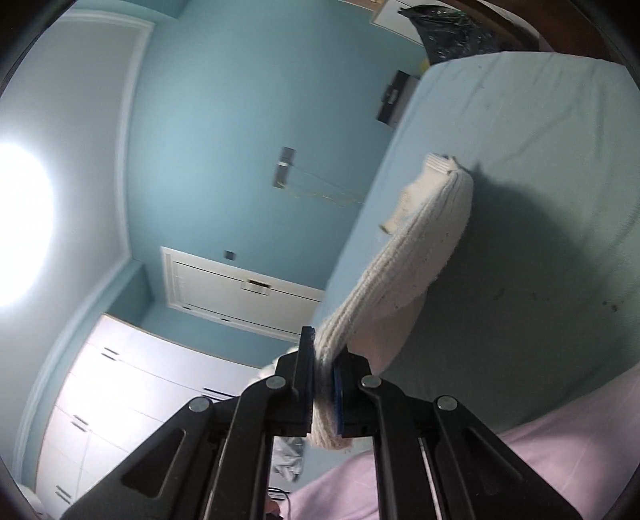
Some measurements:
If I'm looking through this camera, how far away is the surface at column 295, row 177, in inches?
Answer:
77.5 in
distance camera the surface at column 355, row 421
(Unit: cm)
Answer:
6.7 cm
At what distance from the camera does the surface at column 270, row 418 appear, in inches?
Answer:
2.6 in
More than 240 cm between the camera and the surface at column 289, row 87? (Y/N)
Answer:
N
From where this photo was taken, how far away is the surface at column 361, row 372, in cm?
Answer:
8.9 cm
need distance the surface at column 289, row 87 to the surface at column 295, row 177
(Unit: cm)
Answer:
78.8 cm
